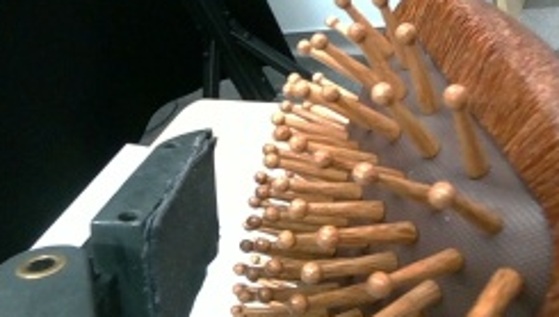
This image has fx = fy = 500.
Q1. For this image, is point <539, 299> less than 20 millimetres away from the camera? Return a boolean.
A1. False

Q2. What is the true 3D distance from point <539, 299> to the brush at <523, 176>, in millimeters? No need to be exact. Digits only.
A2. 14

Q3. State how much farther from the camera point <331, 215> is than the brush at <523, 176>. Use millimeters. No need to be exact. Digits only.
A3. 23

Q4. How much extra depth does point <206, 108> have over point <393, 236>, in millimeters? No need to be exact. Digits only.
A4. 497

